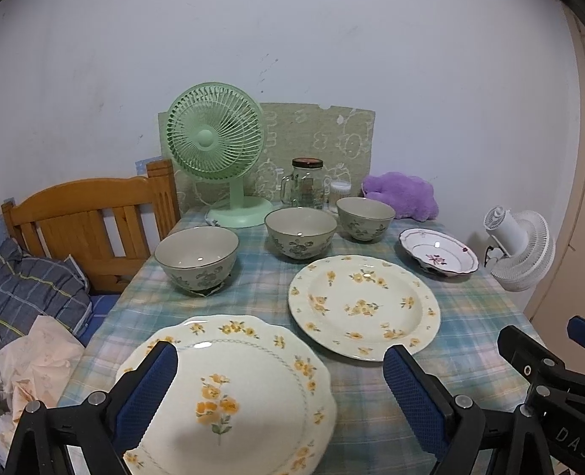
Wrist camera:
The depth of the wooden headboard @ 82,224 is 0.71 m.
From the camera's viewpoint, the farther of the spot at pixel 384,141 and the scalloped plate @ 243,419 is the spot at pixel 384,141.
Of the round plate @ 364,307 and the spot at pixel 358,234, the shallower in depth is the round plate @ 364,307.
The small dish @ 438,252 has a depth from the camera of 0.50 m.
